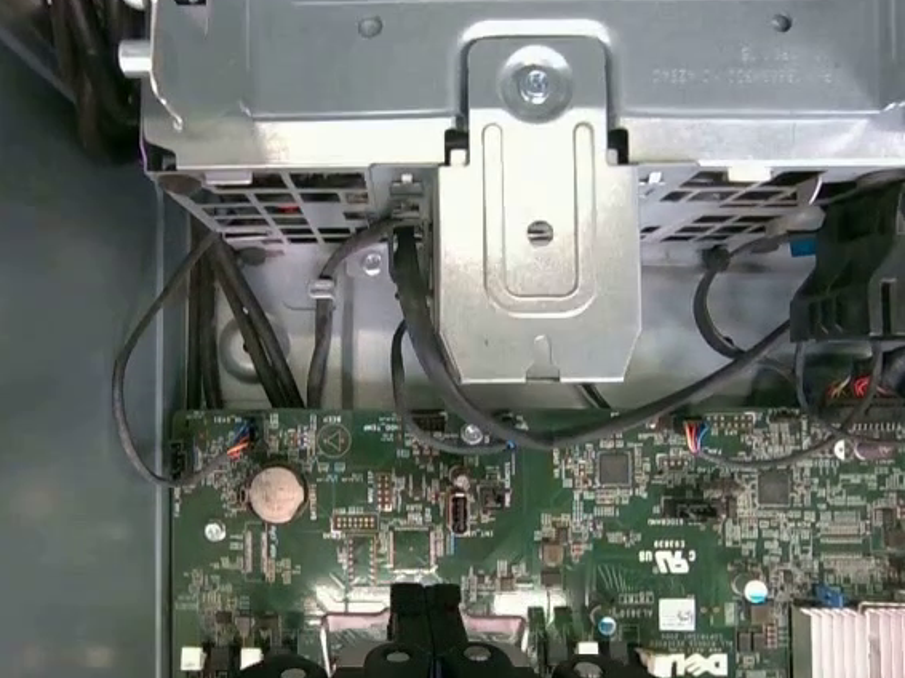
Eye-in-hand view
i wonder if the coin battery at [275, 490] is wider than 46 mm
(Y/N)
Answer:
N
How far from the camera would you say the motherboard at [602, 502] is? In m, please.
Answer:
0.231 m
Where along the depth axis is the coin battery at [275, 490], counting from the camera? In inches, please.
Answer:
8.9 in
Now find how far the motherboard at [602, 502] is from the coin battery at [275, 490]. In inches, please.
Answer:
4.7 in
